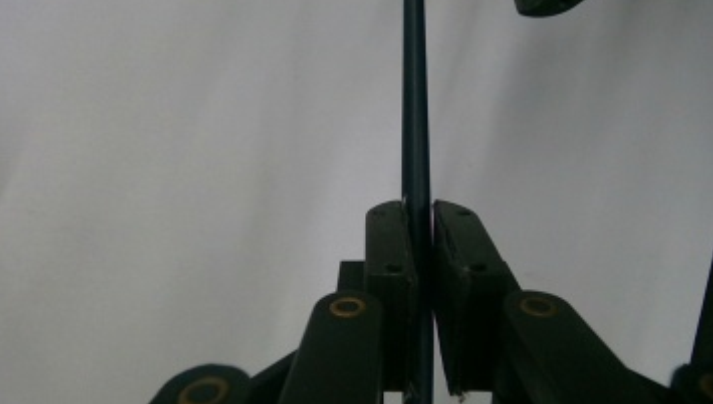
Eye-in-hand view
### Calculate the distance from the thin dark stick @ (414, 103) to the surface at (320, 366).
2.3 in

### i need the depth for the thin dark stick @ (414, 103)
3.7 in

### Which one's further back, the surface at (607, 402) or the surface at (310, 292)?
the surface at (310, 292)

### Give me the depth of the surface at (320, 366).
2.3 in

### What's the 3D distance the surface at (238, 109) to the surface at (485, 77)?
4.4 in

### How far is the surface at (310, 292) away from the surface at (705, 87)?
7.8 in

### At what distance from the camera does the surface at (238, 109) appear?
7.7 in

